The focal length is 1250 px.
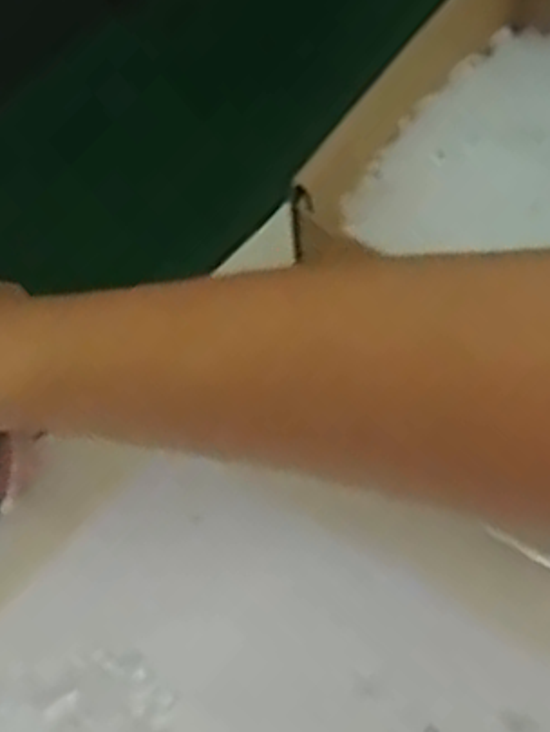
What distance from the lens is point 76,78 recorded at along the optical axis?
128.7 cm

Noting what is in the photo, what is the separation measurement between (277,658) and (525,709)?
0.085 m

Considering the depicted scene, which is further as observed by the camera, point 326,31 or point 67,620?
point 326,31

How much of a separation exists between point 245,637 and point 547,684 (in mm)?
104

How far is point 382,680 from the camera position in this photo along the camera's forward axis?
42.4 cm

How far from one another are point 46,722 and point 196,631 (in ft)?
0.192

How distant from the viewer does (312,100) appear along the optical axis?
1.232m

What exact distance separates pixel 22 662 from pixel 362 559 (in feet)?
0.407

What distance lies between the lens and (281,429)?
352 mm

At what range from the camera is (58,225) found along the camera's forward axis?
135.7 centimetres

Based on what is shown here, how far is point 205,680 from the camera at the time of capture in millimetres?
426

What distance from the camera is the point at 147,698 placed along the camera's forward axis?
0.421m

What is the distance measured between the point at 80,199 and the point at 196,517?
3.037 feet

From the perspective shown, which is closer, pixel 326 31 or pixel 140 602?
pixel 140 602

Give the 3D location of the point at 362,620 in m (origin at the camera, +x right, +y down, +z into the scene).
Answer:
(0.031, 0.089, 0.438)

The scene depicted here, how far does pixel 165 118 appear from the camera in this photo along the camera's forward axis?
128.1cm

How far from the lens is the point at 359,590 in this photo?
444mm

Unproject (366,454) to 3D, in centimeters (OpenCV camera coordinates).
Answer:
(2.6, 2.5, 34.8)

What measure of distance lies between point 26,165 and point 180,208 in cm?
16.9

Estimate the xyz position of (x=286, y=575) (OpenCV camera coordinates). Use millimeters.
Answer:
(4, 76, 451)
